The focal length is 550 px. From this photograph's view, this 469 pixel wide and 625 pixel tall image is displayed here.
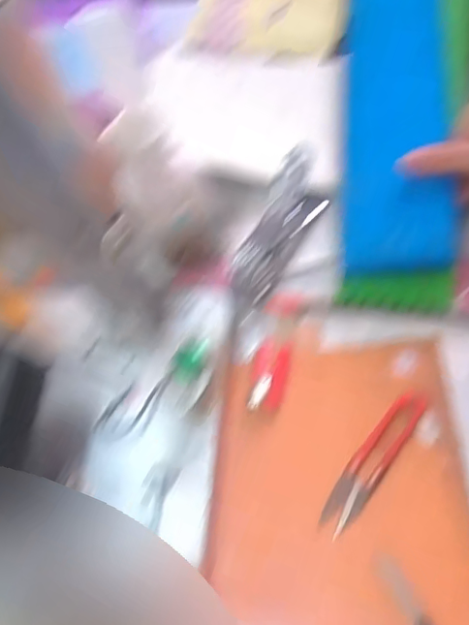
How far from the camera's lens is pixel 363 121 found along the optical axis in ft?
1.77

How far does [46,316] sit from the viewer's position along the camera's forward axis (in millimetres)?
400

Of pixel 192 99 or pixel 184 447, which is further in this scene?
pixel 192 99

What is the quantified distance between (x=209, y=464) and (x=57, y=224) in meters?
0.20

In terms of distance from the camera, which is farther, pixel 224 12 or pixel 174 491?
pixel 224 12

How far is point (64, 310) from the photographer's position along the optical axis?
1.322 feet

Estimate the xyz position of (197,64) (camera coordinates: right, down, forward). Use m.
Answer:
(-0.036, -0.238, 0.545)

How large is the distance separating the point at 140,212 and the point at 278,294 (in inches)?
4.70

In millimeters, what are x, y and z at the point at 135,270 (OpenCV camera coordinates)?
(-74, -30, 413)

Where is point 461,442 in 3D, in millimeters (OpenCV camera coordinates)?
(150, 86, 358)

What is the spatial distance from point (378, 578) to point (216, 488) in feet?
0.38

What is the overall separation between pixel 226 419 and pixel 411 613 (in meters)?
0.17

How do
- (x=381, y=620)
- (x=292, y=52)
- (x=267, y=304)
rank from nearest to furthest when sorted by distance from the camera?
(x=381, y=620) → (x=267, y=304) → (x=292, y=52)

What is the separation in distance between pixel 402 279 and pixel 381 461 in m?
0.13

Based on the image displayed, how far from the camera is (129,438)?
0.39 metres

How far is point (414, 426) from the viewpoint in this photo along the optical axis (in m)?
0.36

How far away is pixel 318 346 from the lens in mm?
404

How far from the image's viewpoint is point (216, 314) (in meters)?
0.41

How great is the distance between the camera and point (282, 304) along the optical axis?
16.67 inches

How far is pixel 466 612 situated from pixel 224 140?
0.47 meters

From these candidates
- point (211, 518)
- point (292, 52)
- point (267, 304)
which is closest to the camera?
point (211, 518)

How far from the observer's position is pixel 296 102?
540 millimetres

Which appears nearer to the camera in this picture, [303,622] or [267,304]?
[303,622]
